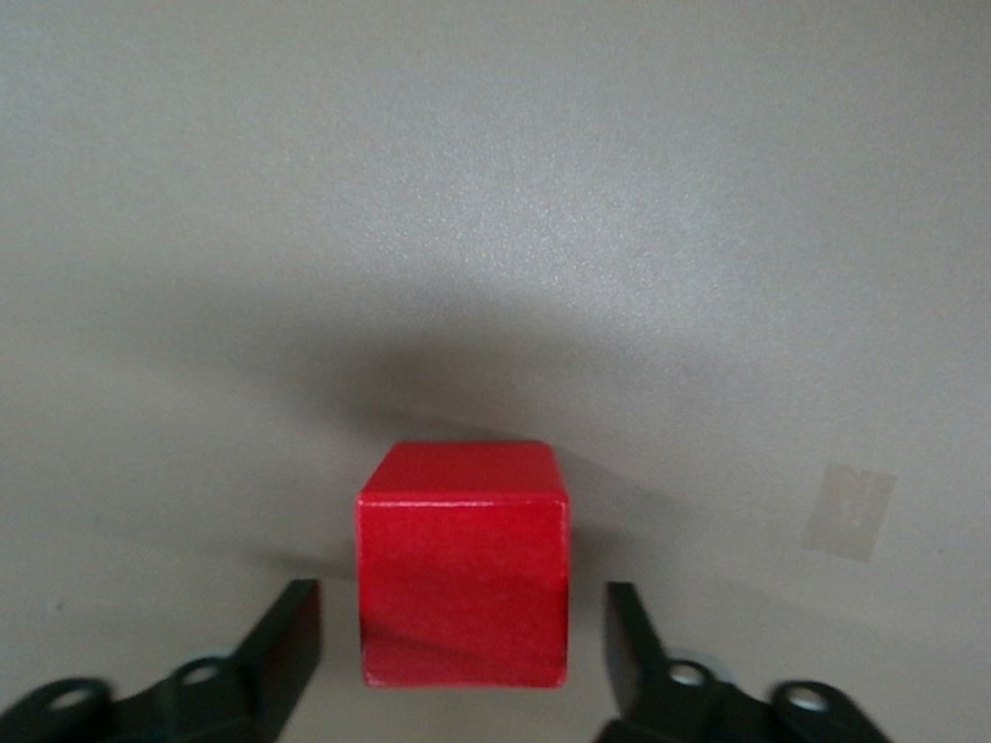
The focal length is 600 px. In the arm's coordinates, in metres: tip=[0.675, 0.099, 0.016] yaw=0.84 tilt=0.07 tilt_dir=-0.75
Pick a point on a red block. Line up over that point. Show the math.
Red block: at (462, 565)
Spot straight below the gripper: (462, 604)
Gap right in the picture ≈ 0.002 m
Gap up in the picture ≈ 0.022 m
Picture right, in the arm's axes = (cos(yaw), sin(yaw)) = (cos(0.84), sin(0.84)) = (0.667, 0.745)
Picture up, in the arm's axes = (-sin(yaw), cos(yaw)) = (-0.745, 0.667)
Move = gap right × picture right + gap up × picture up = 0.002 × (0.667, 0.745) + 0.022 × (-0.745, 0.667) = (-0.015, 0.016) m
New position = tip + move = (0.675, 0.099) + (-0.015, 0.016) = (0.660, 0.115) m
Length of the move = √((-0.015)² + 0.016²) = 0.022 m
Lined up before the move (within 0.02 m)? 0.022 ≥ 0.02, so no
